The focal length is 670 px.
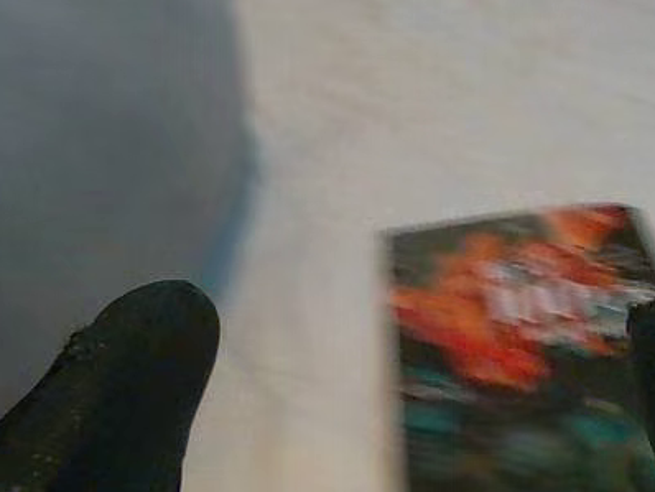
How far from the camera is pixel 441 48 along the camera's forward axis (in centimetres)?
60.9

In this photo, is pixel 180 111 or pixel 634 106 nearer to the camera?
pixel 180 111

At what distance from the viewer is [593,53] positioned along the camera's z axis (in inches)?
22.70

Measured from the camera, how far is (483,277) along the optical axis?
36.4cm

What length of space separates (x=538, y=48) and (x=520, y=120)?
131 millimetres

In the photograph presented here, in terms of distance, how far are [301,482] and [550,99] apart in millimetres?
368

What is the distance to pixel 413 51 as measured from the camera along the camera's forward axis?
1.995 ft

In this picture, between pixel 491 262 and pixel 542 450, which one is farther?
pixel 491 262

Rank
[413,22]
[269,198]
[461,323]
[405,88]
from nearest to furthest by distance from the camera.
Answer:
[461,323], [269,198], [405,88], [413,22]

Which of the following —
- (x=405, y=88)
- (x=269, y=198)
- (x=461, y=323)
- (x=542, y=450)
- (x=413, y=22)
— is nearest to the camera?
(x=542, y=450)

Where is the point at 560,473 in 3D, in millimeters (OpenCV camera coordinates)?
(96, 94, 269)

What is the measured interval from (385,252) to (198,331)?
0.301 metres

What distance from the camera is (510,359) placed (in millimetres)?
318

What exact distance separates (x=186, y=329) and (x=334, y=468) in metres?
0.214

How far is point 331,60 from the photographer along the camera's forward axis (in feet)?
2.003

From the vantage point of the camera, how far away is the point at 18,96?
24.2 cm

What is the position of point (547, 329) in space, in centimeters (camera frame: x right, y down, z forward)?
(11.0, 4.2, 33.0)

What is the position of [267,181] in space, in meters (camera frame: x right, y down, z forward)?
(-0.041, -0.043, 0.464)

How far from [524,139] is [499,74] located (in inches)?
4.13

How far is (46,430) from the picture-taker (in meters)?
0.065

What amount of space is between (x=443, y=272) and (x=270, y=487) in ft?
0.502

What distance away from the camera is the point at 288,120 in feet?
1.735

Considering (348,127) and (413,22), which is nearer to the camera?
(348,127)
